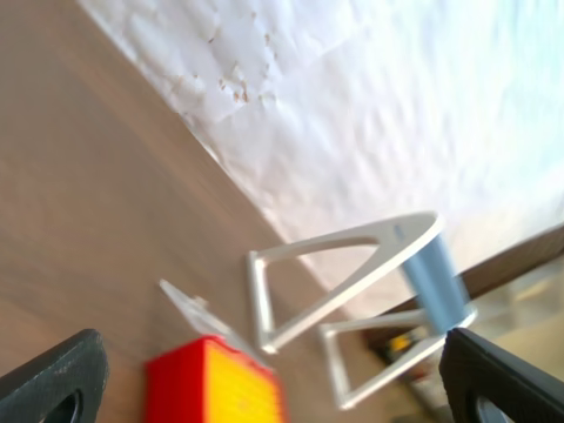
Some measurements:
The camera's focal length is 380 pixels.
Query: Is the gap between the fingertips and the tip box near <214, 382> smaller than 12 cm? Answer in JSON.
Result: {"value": false}
